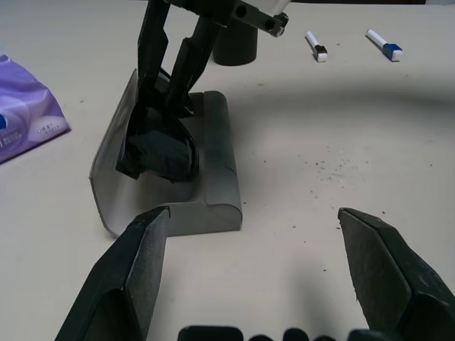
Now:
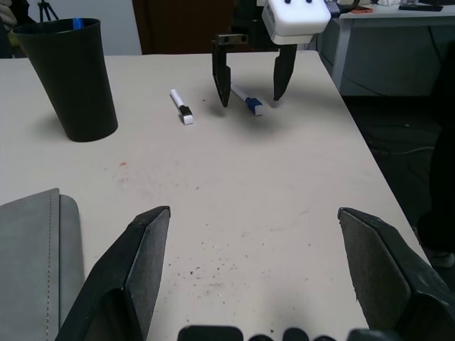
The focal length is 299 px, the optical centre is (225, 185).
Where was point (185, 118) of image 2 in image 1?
[319, 55]
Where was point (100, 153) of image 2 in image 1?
[240, 76]
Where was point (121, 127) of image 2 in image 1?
[258, 58]
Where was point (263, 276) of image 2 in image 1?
[380, 180]
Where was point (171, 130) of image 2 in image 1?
[304, 65]
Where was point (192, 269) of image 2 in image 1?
[316, 164]
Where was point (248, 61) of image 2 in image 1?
[391, 11]
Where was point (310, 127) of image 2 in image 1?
[453, 76]
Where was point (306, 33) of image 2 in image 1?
out of view
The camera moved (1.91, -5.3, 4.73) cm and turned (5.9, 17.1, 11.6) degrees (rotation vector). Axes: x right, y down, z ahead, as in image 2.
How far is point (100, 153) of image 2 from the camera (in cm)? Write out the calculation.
In image 1: (240, 76)
Lens distortion: small
With the camera's turn undone = (240, 76) rotated by (-5.9, -17.1, -11.6) degrees = (131, 114)
Disparity in y = 114 - 153 = -39 px
Pixels from centre = 114 - 185 = -71 px
Depth = (focal length * move down - pixels from centre * move ahead) / disparity = (299 * (-5.3) - (-71) * 4.73) / (-39) = (-1584.7 - (-335.83)) / (-39) = -1248.87 / (-39) = 32.0 cm
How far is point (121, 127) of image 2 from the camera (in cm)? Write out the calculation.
In image 1: (258, 58)
Lens distortion: small
With the camera's turn undone = (258, 58) rotated by (-5.9, -17.1, -11.6) degrees = (146, 95)
Disparity in y = 95 - 127 = -32 px
Pixels from centre = 95 - 185 = -90 px
Depth = (focal length * move down - pixels from centre * move ahead) / disparity = (299 * (-5.3) - (-90) * 4.73) / (-32) = (-1584.7 - (-425.7)) / (-32) = -1159 / (-32) = 36.2 cm
